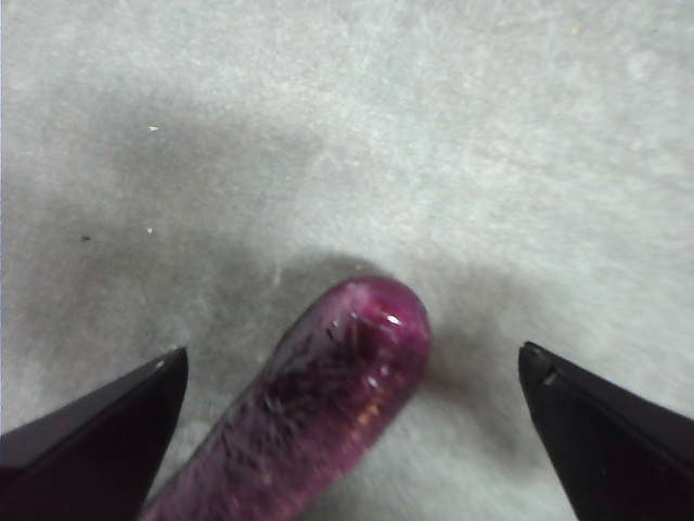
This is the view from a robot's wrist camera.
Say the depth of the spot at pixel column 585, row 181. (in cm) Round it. ~17 cm.
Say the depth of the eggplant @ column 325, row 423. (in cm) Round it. ~15 cm.
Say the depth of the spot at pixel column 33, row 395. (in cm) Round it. ~21 cm.
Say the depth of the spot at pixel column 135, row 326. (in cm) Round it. ~20 cm.
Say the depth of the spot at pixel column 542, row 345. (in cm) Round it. ~17 cm.
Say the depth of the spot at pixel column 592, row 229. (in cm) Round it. ~17 cm.
